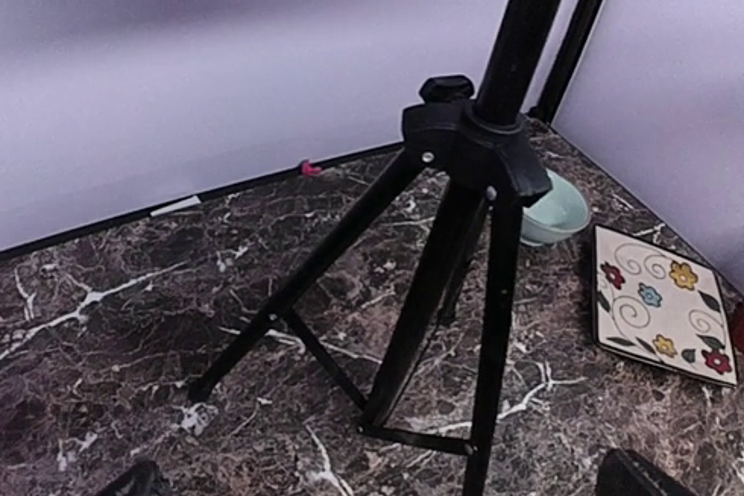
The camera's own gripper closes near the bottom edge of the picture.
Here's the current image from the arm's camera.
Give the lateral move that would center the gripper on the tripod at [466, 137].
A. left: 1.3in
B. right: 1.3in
B
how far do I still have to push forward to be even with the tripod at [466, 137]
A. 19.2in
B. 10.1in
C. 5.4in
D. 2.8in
C
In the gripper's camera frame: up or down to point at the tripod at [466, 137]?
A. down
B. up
B
